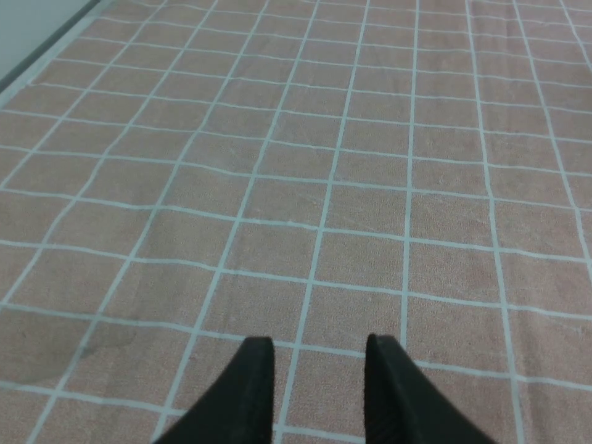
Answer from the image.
the surface at (188, 406) depth estimate (millimetres) = 234
range to the surface at (113, 63) (millimetres) = 455
camera depth of the surface at (330, 334) (millimetres) = 263
real distance the surface at (188, 406) to the surface at (189, 23) (millimetres) = 386
the surface at (189, 23)/the surface at (568, 297) closer to camera = surface at (568, 297)
